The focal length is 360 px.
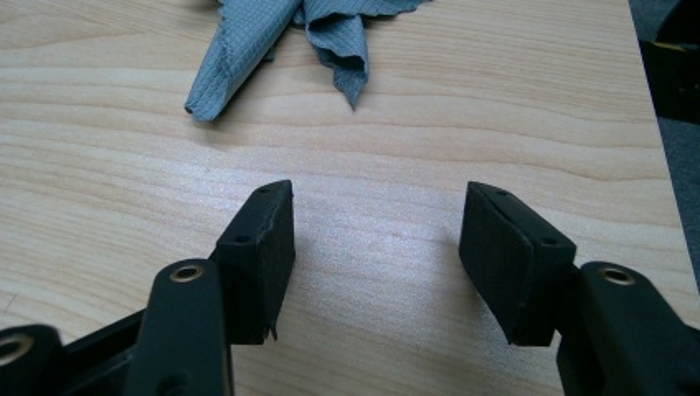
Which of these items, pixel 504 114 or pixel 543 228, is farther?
pixel 504 114

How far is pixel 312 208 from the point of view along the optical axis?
0.115 m

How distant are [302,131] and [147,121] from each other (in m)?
0.058

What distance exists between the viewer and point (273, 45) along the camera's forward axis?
0.154m

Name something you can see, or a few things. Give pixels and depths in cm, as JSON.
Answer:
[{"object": "grey cloth", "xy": [251, 30], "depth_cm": 13.6}]

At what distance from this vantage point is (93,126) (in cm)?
13.2

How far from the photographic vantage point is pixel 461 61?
0.149 metres

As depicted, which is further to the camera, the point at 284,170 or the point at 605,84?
the point at 605,84

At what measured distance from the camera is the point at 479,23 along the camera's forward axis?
16.2 cm

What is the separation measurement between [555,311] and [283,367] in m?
0.065

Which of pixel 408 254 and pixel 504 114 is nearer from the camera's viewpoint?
pixel 408 254

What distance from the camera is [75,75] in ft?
0.476

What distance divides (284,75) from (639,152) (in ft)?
0.443

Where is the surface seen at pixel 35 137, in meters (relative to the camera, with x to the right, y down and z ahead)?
(-0.114, -0.022, 0.129)

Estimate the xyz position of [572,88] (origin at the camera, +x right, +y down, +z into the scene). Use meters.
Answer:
(0.089, -0.044, 0.142)

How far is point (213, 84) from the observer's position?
0.131 meters

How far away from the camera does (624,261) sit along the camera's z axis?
10.6cm

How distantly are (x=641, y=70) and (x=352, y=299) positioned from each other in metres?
0.152
